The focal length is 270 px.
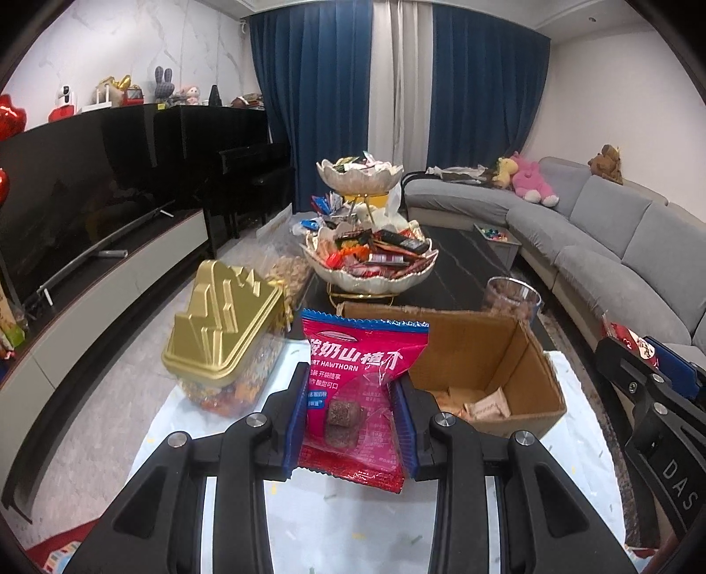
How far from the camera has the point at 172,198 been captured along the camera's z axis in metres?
1.426

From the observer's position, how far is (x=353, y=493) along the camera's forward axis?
0.258m

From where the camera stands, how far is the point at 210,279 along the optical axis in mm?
311

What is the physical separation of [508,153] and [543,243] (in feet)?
5.017

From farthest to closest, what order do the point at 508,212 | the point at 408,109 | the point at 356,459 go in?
the point at 408,109, the point at 508,212, the point at 356,459

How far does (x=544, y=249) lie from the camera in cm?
114.2

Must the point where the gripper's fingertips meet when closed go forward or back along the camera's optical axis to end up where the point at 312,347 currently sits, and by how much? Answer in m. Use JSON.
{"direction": "back", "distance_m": 0.020}

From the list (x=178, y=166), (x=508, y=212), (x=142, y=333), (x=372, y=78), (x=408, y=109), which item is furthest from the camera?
(x=408, y=109)

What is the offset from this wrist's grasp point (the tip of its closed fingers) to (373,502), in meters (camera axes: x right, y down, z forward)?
(0.027, 0.197, 0.117)

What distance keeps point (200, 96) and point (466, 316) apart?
2401mm

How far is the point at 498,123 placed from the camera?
6.284 feet

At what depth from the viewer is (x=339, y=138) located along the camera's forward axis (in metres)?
2.194

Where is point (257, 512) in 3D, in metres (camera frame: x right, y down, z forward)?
(-0.021, 0.047, 0.044)

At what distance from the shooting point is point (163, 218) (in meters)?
1.323

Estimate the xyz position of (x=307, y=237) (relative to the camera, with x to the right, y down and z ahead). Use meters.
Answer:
(-0.092, -0.138, 0.577)

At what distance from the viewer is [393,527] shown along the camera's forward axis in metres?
0.219

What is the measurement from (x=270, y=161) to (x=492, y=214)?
1783mm

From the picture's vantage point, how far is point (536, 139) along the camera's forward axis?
193.8cm

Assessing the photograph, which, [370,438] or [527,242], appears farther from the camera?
[527,242]

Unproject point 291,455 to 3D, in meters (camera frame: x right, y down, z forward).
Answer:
(-0.017, 0.045, 0.068)

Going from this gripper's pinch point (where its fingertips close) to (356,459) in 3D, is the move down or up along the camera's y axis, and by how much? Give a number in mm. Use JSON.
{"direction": "down", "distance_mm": 27}

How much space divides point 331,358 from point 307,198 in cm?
265.6

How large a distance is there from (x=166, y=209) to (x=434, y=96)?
240.3 centimetres

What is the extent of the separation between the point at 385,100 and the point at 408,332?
8.557 feet

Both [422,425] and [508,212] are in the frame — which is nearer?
[422,425]

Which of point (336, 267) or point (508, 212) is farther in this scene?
point (508, 212)

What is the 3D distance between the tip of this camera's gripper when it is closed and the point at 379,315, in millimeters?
187
